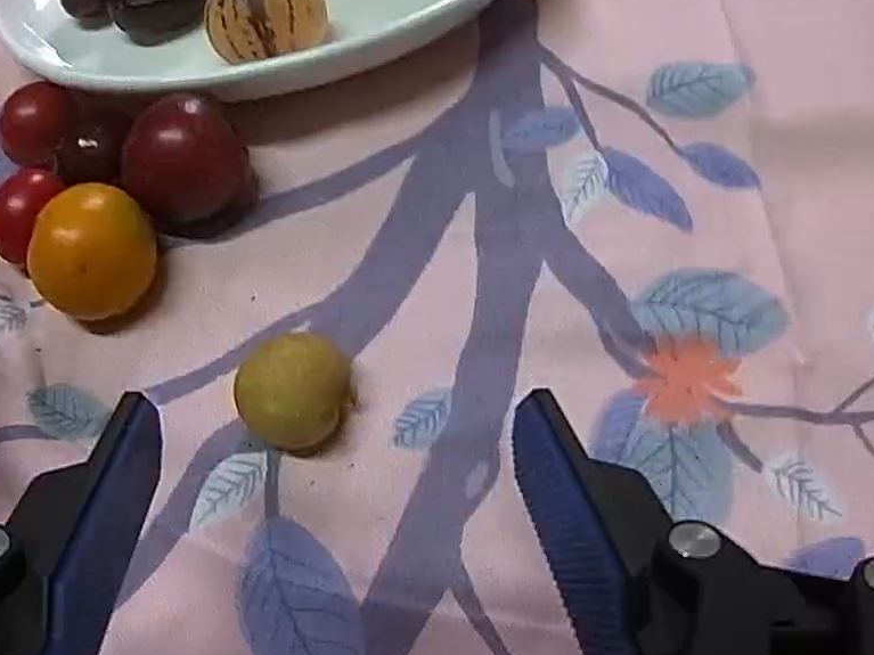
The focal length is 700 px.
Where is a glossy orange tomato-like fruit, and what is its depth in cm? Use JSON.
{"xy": [91, 251], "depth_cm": 18.2}
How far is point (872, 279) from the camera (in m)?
0.156
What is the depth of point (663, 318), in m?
0.167
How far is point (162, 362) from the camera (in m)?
0.190
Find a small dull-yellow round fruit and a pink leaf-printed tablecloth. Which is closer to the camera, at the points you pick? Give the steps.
Small dull-yellow round fruit: pixel (293, 391), depth: about 15.7 cm
Pink leaf-printed tablecloth: pixel (748, 121), depth: about 19.9 cm
Depths: 15.7 < 19.9
Closer to the camera: small dull-yellow round fruit
